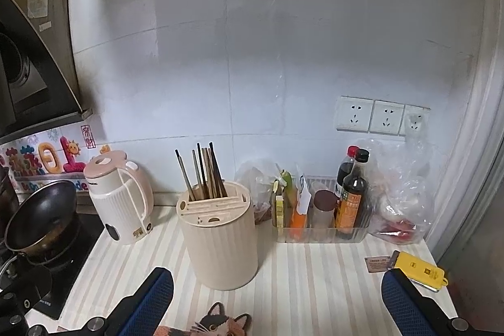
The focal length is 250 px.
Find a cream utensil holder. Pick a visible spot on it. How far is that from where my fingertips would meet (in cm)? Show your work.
Where the fingertips would meet: pixel (280, 269), depth ≈ 12.9 cm
Cream utensil holder: pixel (218, 229), depth ≈ 42.1 cm
Forward = object depth − fingertip depth = 42.1 − 12.9 = 29.2 cm
Right of the fingertips ≈ -10.4 cm
Down from the fingertips ≈ 1.4 cm
Straight-line distance = √(forward² + right² + down²) = √(29.2² + (-10.4)² + 1.4²) = 31.0 cm
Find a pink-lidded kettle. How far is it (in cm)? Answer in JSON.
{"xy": [119, 187], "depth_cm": 53.5}
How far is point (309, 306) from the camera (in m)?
0.51
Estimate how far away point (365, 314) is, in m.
0.49
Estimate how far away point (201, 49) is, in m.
0.48
